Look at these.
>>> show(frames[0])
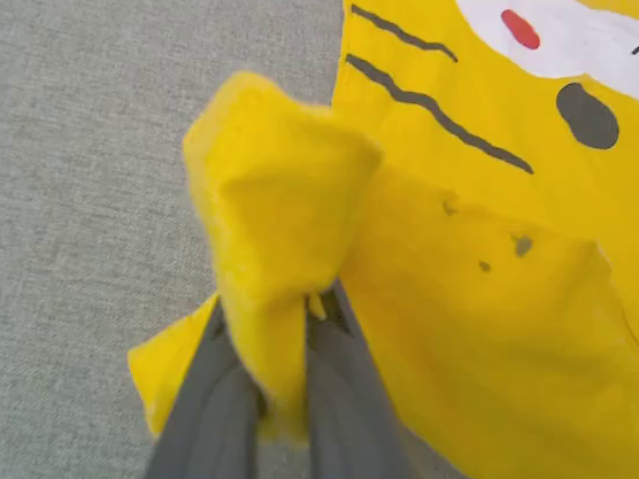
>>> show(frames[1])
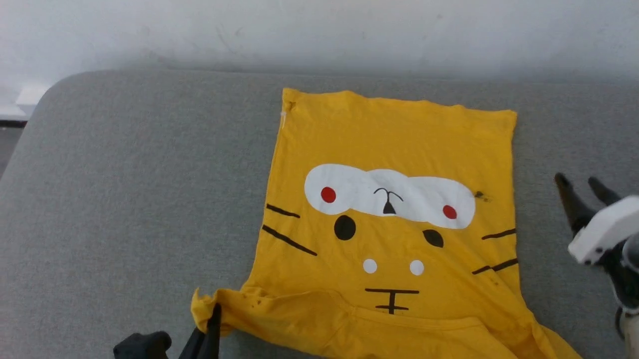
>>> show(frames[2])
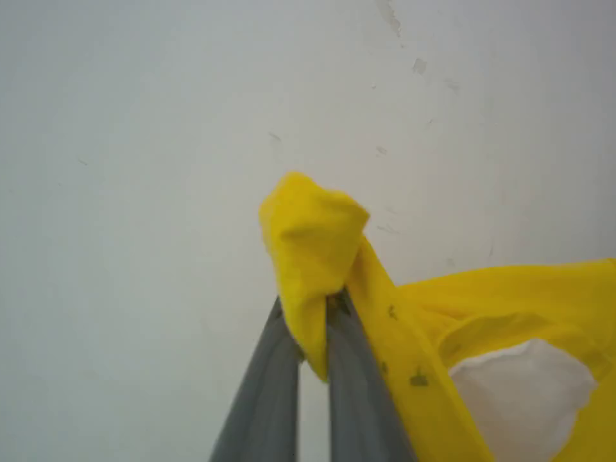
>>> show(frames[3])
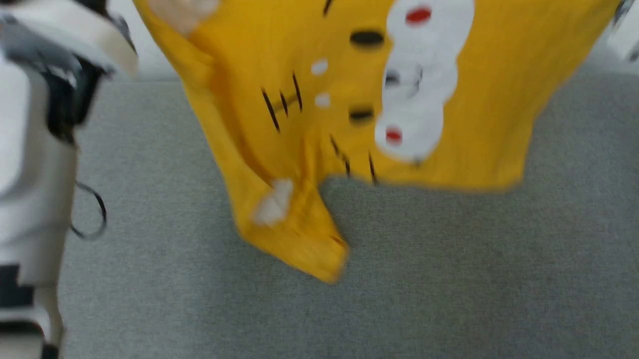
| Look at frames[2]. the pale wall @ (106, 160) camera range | 33.9 cm |
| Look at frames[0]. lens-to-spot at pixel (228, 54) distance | 20.6 cm |
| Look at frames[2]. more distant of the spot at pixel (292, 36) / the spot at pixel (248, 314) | The spot at pixel (248, 314) |
